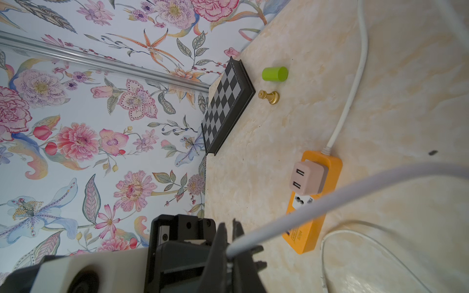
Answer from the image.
Query: If the items were listed from top to bottom as they appear in the image, would the pink USB adapter come before the orange power strip?
Result: yes
Query: If this photo were rotated a quarter turn anticlockwise, which part would the orange power strip end up in, top or bottom?
Result: top
